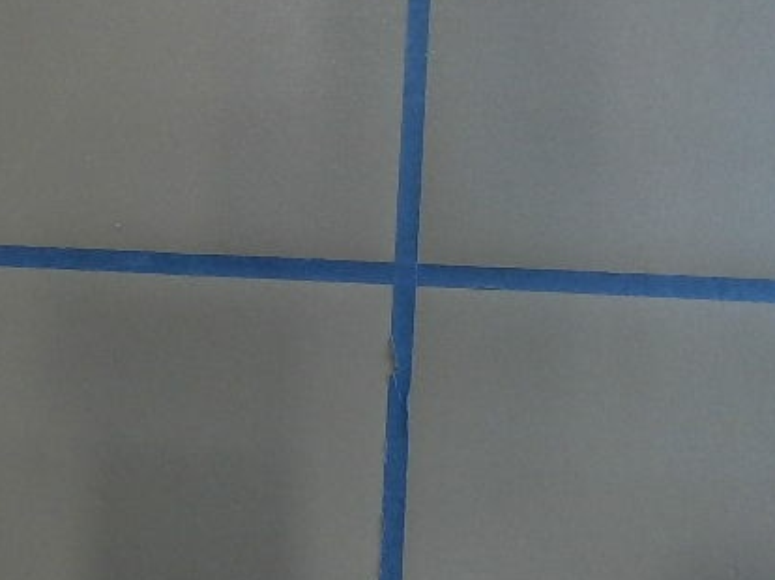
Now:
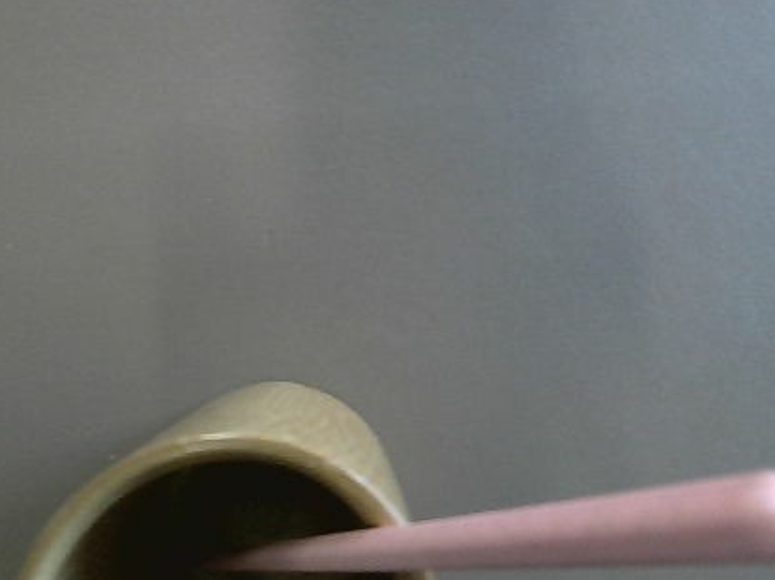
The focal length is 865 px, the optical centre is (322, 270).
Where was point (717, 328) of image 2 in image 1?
out of view
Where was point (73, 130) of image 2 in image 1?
[583, 454]
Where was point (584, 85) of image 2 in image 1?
out of view
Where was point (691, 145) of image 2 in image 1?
out of view
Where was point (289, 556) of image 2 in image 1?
out of view
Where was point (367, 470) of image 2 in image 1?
out of view
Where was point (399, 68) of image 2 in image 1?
out of view
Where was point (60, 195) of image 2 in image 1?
[567, 506]
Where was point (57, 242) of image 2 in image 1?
[559, 544]
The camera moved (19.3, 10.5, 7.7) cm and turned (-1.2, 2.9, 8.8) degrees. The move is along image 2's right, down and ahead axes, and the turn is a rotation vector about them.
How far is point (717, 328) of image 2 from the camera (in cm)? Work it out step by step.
Match in image 1: out of view, so can't triangulate
Estimated depth ≈ 29.9 cm
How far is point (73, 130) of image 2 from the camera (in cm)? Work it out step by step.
Match in image 1: (583, 454)
Lens distortion: small
With the camera's turn undone = (583, 454) rotated by (1.2, -2.9, -8.8) degrees = (558, 395)
Parallax in x = 558 - 73 = 485 px
Pixels from centre = 558 - 322 = 236 px
Depth = (focal length × move right - pixels from centre × move ahead) / parallax = (865 × 19.3 - 236 × 7.7) / 485 = (16694.5 - 1817.2) / 485 = 14877.3 / 485 = 30.7 cm
